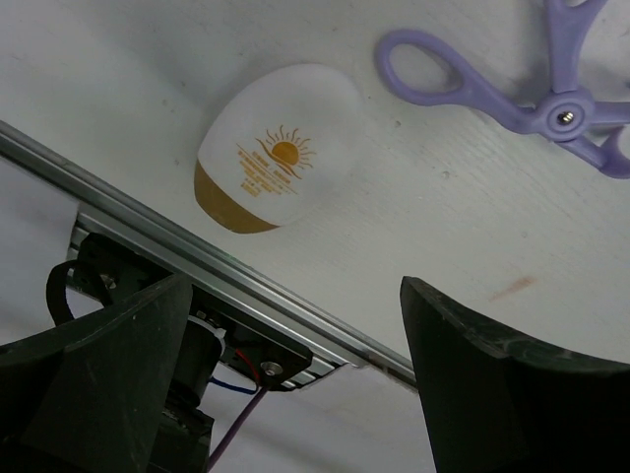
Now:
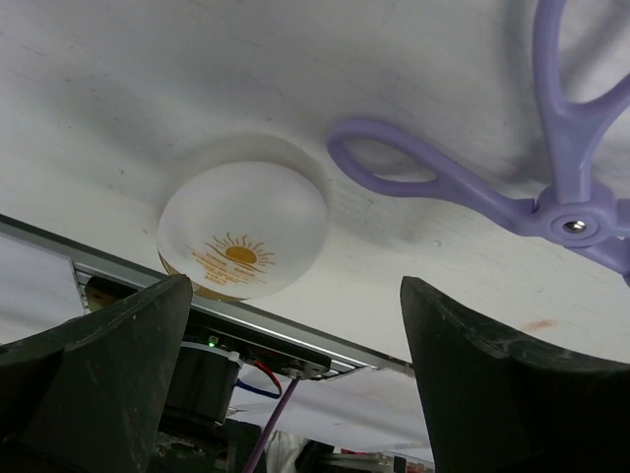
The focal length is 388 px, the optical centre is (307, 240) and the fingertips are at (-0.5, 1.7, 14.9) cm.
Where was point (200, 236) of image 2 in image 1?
[253, 131]
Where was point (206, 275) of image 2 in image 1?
[243, 182]
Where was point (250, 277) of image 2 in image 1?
[285, 184]
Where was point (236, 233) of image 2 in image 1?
[289, 126]
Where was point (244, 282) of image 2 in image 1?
[277, 192]
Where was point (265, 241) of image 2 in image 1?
[312, 137]
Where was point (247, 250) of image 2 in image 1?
[293, 147]
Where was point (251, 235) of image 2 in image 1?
[302, 128]
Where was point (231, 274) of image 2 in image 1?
[269, 179]
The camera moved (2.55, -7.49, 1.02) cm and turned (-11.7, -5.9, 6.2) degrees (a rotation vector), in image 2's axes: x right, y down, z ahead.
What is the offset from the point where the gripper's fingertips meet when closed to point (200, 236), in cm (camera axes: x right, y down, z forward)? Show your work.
In image 1: (253, 131)
Lens distortion: small
With the camera's turn undone = (253, 131) rotated by (11.7, 5.9, -6.2) degrees = (274, 46)
Shift in y = 46 - 236 = -190 px
Pixels from centre = 46 - 240 = -194 px
Depth = (focal length · move down - pixels from centre · move ahead) / shift = (388 · (-7.49) - (-194) · 1.02) / (-190) = (-2906.12 - (-197.88)) / (-190) = -2708.24 / (-190) = 14.3 cm
Right of the camera = (x - centre x) · depth / focal length = (200 - 307) · 14.3 / 388 = -3.9 cm
Down from the camera = (y - centre y) · depth / focal length = (236 - 240) · 14.3 / 388 = -0.1 cm
Offset = (right, down, depth) - fingertips = (-3.9, -0.1, 14.3) - (-0.5, 1.7, 14.9) = (-3.4, -1.8, -0.6) cm
If I closed now, would that point be between the fingertips? maybe
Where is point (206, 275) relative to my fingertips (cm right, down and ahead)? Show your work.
In image 1: (243, 182)
Lens distortion: small
With the camera's turn undone = (243, 182) rotated by (11.7, 5.9, -6.2) degrees = (271, 104)
Shift in y = 104 - 275 = -171 px
Pixels from centre = 104 - 240 = -136 px
Depth = (focal length · move down - pixels from centre · move ahead) / shift = (388 · (-7.49) - (-136) · 1.02) / (-171) = (-2906.12 - (-138.72)) / (-171) = -2767.4 / (-171) = 16.2 cm
Right of the camera = (x - centre x) · depth / focal length = (206 - 307) · 16.2 / 388 = -4.2 cm
Down from the camera = (y - centre y) · depth / focal length = (275 - 240) · 16.2 / 388 = 1.5 cm
Offset = (right, down, depth) - fingertips = (-4.2, 1.5, 16.2) - (-0.5, 1.7, 14.9) = (-3.7, -0.2, 1.3) cm
If I closed now, would that point be between the fingertips? maybe
